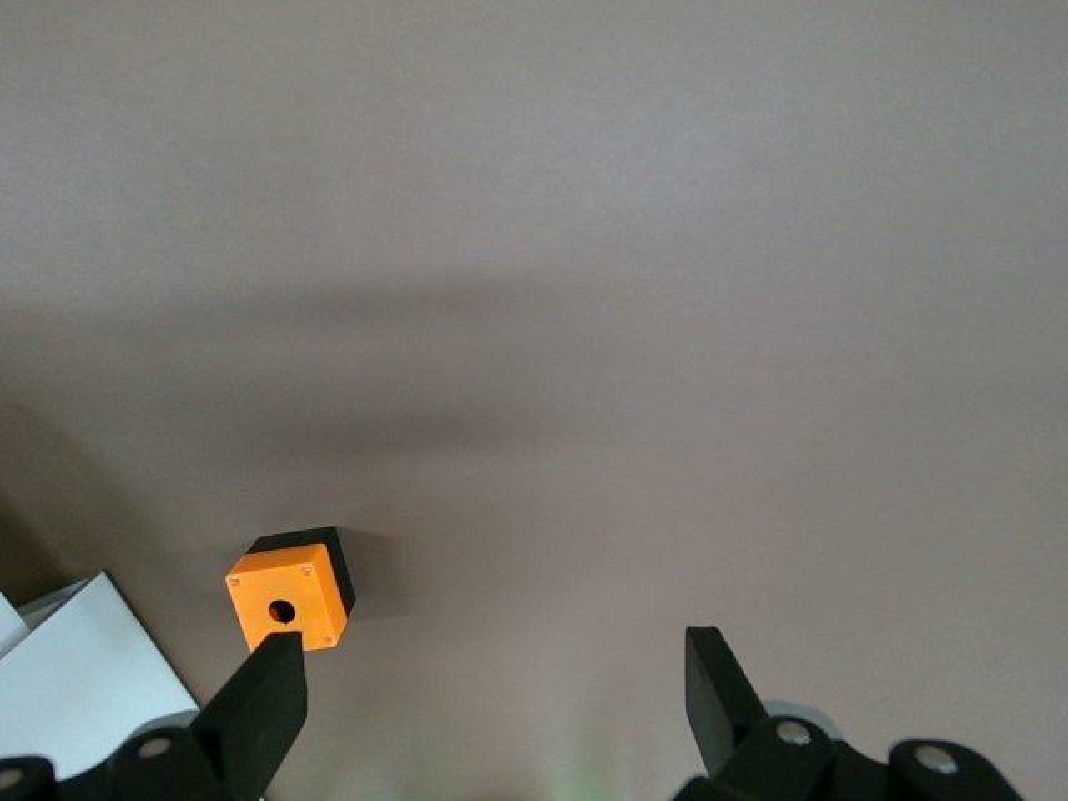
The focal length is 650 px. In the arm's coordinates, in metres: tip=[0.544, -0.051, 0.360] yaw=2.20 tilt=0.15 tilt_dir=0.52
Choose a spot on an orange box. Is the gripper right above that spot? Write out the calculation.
Orange box: at (284, 588)
Spot straight below the gripper: (527, 356)
Gap right in the image: about -0.189 m
Gap up in the image: about -0.169 m
Image right, in the arm's axes = (cos(yaw), sin(yaw)) = (cos(2.20), sin(2.20)) = (-0.589, 0.808)
Image up, in the arm's axes = (-sin(yaw), cos(yaw)) = (-0.808, -0.589)
Move = gap right * image right + gap up * image up = -0.189 * (-0.589, 0.808) + (-0.169) * (-0.808, -0.589) = (0.248, -0.053) m
Goal = tip + move = (0.544, -0.051) + (0.248, -0.053) = (0.792, -0.104) m
Distance to move = sqrt(0.248^2 + (-0.053)^2) = 0.254 m
Lined up (within 0.02 m)? 0.254 >= 0.02, so no
